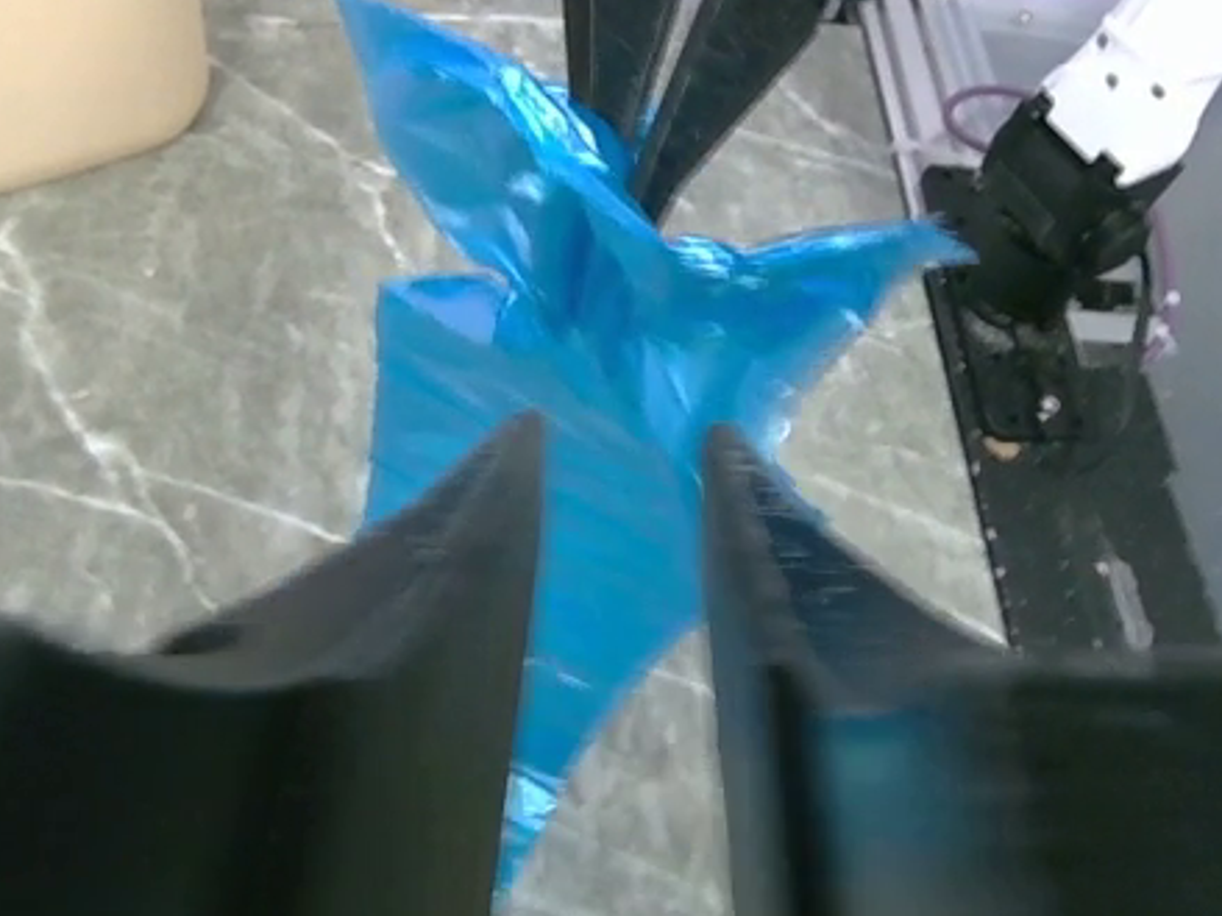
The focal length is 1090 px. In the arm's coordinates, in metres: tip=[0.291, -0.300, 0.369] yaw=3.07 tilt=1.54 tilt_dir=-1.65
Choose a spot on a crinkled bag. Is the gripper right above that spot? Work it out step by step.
Crinkled bag: at (602, 324)
Where the gripper would land: (525, 899)
Gap right in the image ≈ -0.003 m
Gap up in the image ≈ 0.025 m
Image right, in the arm's axes = (cos(yaw), sin(yaw)) = (cos(3.07), sin(3.07)) = (-0.997, 0.072)
Image up, in the arm's axes = (-sin(yaw), cos(yaw)) = (-0.072, -0.997)
Move = gap right * image right + gap up * image up = -0.003 * (-0.997, 0.072) + 0.025 * (-0.072, -0.997) = (0.001, -0.025) m
Target = tip + move = (0.291, -0.300) + (0.001, -0.025) = (0.292, -0.325) m
Length of the move = sqrt(0.001^2 + (-0.025)^2) = 0.025 m
Lined up (within 0.02 m)? 0.025 >= 0.02, so no
